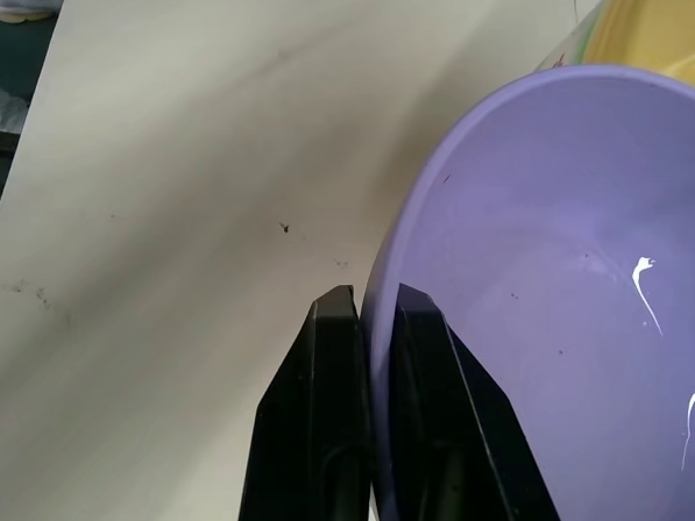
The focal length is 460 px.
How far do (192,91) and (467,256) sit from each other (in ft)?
0.654

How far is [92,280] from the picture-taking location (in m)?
0.217

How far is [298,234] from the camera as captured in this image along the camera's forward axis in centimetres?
24.9

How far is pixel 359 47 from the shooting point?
294mm

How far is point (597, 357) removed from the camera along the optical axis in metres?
0.139

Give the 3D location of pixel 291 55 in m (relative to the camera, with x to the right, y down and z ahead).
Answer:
(-0.034, -0.126, 0.279)

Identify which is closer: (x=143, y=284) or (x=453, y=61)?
(x=143, y=284)

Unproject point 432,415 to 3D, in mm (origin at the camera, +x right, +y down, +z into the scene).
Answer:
(11, 21, 61)

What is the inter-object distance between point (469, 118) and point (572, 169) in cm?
6.4

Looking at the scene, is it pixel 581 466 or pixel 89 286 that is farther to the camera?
pixel 89 286

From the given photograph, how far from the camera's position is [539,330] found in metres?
0.135

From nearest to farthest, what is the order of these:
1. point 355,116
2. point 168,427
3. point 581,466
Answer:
point 581,466 → point 168,427 → point 355,116

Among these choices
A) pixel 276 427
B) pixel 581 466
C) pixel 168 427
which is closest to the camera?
pixel 276 427

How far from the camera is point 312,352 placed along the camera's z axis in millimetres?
68

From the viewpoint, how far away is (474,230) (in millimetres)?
131

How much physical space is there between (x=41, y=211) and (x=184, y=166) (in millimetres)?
71

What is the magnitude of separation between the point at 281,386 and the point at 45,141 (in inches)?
9.13

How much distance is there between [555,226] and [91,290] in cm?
20.1

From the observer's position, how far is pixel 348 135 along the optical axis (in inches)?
10.77

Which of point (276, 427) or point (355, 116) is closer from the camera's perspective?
point (276, 427)

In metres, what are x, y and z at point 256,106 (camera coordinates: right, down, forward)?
(-0.052, -0.089, 0.264)

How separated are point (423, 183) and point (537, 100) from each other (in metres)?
0.040

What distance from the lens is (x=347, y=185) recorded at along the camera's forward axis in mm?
264
